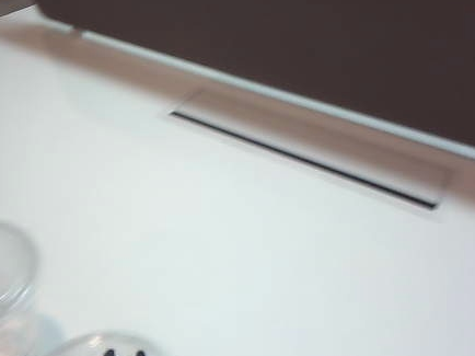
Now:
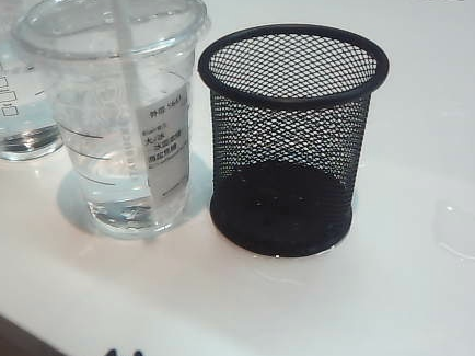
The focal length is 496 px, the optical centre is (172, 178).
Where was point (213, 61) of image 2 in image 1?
out of view
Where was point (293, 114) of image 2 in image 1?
out of view
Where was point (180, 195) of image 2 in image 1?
out of view
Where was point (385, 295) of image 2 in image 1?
out of view
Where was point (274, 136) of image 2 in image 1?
out of view
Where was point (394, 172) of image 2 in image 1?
out of view
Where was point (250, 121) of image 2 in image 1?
out of view
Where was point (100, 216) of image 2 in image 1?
out of view
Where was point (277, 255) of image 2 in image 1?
out of view
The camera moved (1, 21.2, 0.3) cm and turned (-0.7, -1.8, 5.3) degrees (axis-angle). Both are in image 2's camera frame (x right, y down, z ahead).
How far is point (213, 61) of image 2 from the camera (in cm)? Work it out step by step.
Same point in image 1: out of view, so can't triangulate
Depth by eye ≈ 26.0 cm
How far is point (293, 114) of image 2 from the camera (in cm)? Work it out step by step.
Same point in image 1: out of view, so can't triangulate
Depth by eye ≈ 22.6 cm
